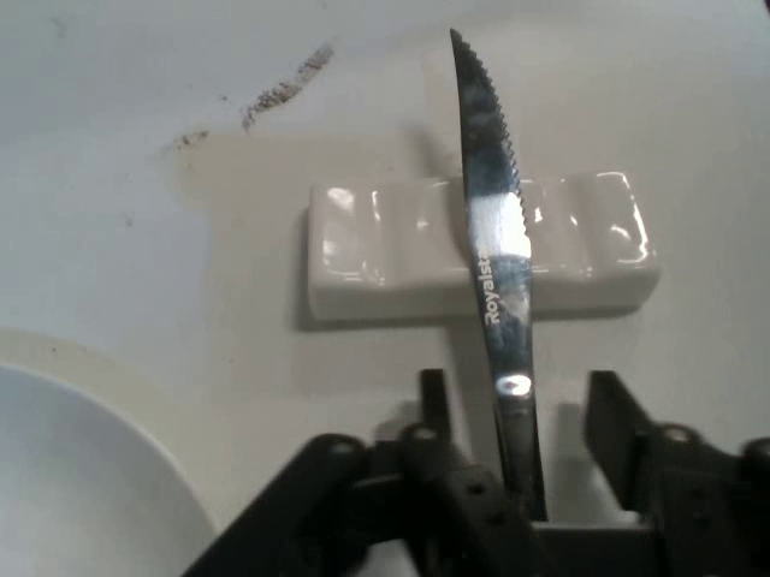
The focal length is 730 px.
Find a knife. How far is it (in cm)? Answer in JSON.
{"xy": [501, 251], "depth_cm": 21.1}
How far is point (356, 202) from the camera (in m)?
0.229
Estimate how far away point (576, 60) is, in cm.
27.6
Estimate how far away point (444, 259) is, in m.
0.218
